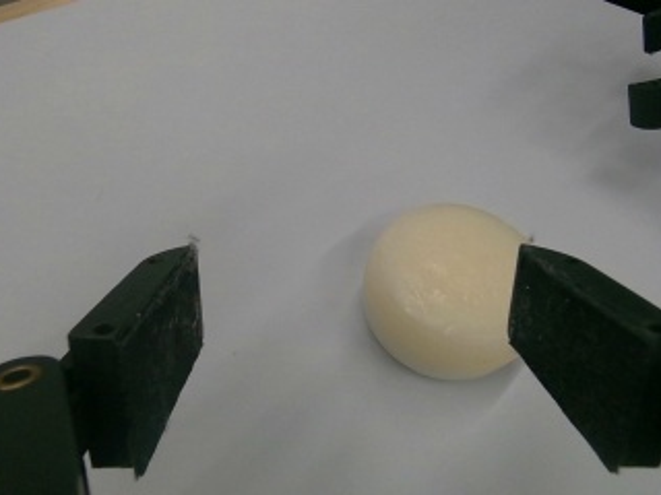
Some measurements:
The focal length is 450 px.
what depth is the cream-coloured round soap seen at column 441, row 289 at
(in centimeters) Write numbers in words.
Fifteen centimetres.
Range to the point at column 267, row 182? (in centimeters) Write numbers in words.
Twenty-three centimetres.
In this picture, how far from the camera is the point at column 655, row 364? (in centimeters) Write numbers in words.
Seven centimetres.
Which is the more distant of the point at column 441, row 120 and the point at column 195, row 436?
The point at column 441, row 120.
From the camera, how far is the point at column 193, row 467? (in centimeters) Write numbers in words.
Fifteen centimetres.
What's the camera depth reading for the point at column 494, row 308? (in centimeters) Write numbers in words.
Fifteen centimetres.
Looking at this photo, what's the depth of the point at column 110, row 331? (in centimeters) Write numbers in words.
Seven centimetres.
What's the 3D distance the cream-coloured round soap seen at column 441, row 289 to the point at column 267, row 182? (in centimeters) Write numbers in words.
Eleven centimetres.
